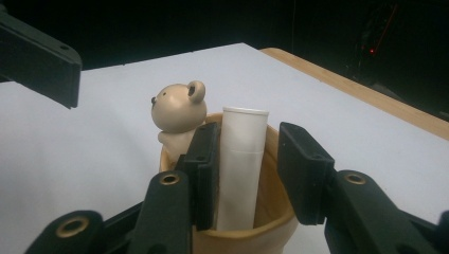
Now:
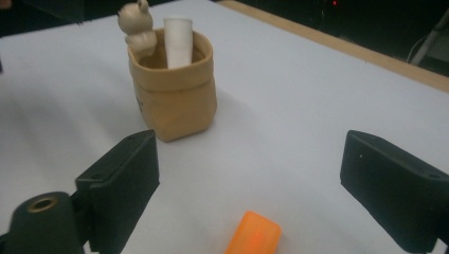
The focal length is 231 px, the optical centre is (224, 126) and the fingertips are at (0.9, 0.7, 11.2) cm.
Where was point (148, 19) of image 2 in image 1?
[201, 111]
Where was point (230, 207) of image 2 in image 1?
out of view
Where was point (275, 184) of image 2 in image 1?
out of view
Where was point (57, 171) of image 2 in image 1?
out of view
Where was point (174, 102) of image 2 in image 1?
out of view
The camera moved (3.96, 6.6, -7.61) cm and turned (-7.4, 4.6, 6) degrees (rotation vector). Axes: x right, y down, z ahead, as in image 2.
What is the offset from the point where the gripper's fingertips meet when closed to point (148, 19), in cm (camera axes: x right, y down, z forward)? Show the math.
Same point in image 1: (201, 111)
Lens distortion: small
Corrected for the turn = (201, 111) rotated by (7.4, -4.6, -6) degrees = (178, 84)
Disparity in y = 84 - 19 = 65 px
Pixels from centre = 84 - 126 = -42 px
Depth = (focal length * move down - pixels from centre * move ahead) / disparity = (231 * 6.6 - (-42) * (-7.61)) / 65 = (1524.6 - 319.62) / 65 = 1204.98 / 65 = 18.5 cm
Right of the camera = (x - centre x) * depth / focal length = (148 - 224) * 18.5 / 231 = -6.1 cm
Down from the camera = (y - centre y) * depth / focal length = (19 - 126) * 18.5 / 231 = -8.6 cm
Offset = (right, down, depth) - fingertips = (-6.1, -8.6, 18.5) - (0.9, 0.7, 11.2) = (-7.0, -9.3, 7.3) cm
Between the fingers? no
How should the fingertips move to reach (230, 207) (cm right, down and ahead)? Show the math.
Same point in image 1: out of view, so can't triangulate
Estimated depth ≈ 17.3 cm
Right of the camera = (x - centre x) * depth / focal length = (230 - 224) * 17.3 / 231 = 0.4 cm
Down from the camera = (y - centre y) * depth / focal length = (207 - 126) * 17.3 / 231 = 6.1 cm
Offset = (right, down, depth) - fingertips = (0.4, 6.1, 17.3) - (0.9, 0.7, 11.2) = (-0.5, 5.4, 6.1) cm
Between the fingers? no
